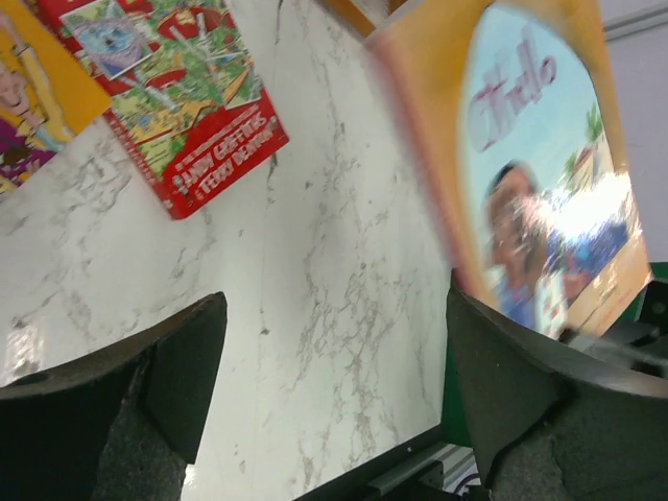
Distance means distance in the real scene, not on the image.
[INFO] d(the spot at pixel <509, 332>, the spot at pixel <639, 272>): 19 cm
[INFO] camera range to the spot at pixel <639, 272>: 24 cm
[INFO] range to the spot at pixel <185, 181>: 28 cm
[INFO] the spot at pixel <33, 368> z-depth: 22 cm
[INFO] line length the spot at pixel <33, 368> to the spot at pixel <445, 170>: 24 cm
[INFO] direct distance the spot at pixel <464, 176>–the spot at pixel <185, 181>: 20 cm
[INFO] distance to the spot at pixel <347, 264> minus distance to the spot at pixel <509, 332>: 36 cm
